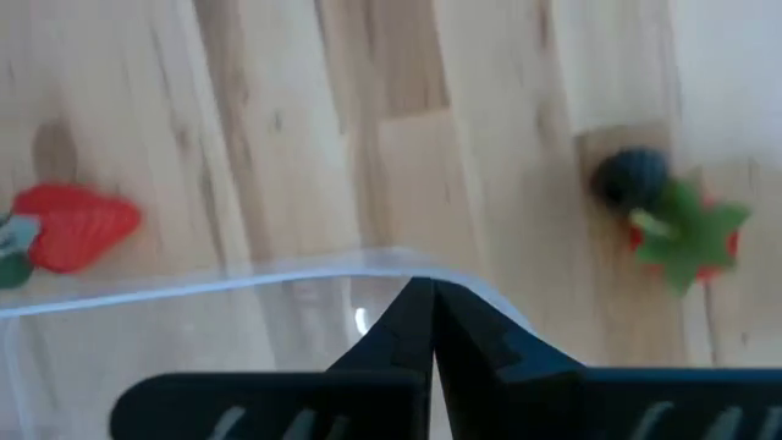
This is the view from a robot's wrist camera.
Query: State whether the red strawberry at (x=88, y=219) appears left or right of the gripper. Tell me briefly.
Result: Hmm, left.
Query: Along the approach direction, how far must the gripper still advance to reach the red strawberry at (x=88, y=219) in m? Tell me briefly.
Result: 0.038 meters ahead.
